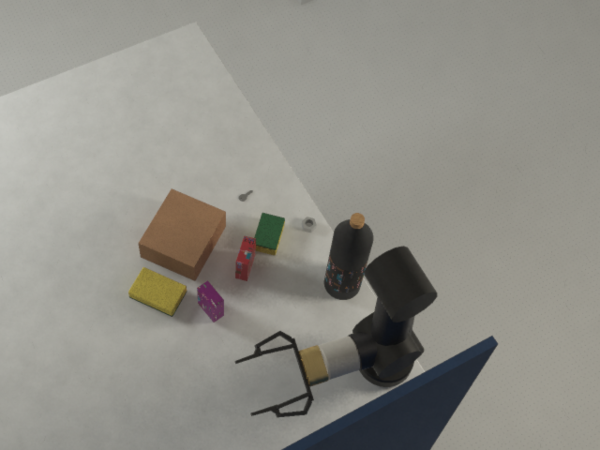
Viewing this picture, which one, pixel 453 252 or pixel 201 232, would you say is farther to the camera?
pixel 453 252

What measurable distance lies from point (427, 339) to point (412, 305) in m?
1.233

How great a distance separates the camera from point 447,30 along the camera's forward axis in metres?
3.594

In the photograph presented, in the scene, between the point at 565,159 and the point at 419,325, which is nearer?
the point at 419,325

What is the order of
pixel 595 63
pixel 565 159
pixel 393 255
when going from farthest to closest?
1. pixel 595 63
2. pixel 565 159
3. pixel 393 255

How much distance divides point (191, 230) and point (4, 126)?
1.948ft

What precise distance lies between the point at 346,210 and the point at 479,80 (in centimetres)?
74.6

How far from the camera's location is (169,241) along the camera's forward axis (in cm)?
224.7

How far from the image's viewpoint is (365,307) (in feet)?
7.472

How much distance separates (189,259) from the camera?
2228mm

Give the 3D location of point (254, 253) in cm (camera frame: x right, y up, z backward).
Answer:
(-10.8, -6.8, -229.7)

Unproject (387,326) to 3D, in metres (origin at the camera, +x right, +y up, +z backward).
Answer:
(0.168, -0.195, -1.858)

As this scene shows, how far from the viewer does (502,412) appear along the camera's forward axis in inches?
113.67

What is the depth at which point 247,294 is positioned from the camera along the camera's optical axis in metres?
2.274

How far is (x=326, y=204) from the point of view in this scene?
319.6 cm

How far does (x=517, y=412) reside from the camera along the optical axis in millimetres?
2891

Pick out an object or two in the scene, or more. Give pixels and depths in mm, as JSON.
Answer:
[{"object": "bottle", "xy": [348, 257], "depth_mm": 2094}]

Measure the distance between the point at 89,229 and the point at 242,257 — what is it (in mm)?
394
